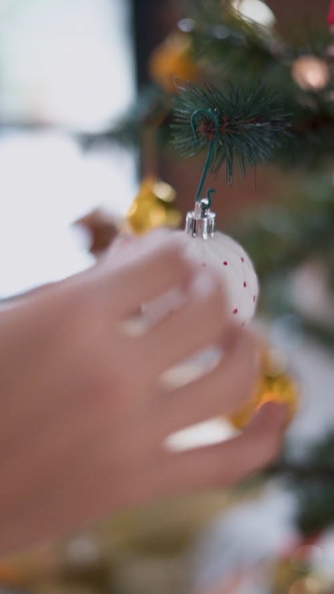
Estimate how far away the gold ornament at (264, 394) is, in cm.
69.0
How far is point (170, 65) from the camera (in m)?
0.767
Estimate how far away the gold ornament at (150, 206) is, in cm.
64.4
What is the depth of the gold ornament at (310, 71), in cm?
73.7
